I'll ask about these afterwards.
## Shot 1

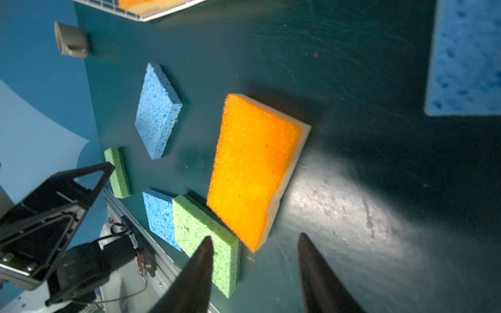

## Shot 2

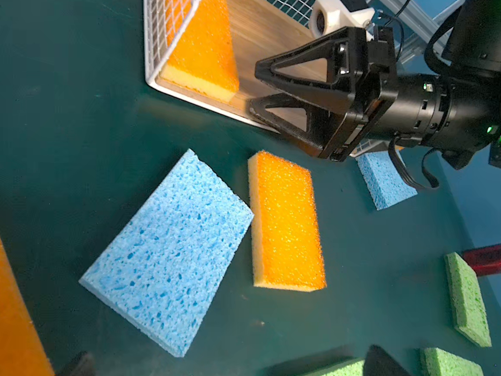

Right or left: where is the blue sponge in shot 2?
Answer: Left.
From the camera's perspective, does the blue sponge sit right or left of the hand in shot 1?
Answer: Left.
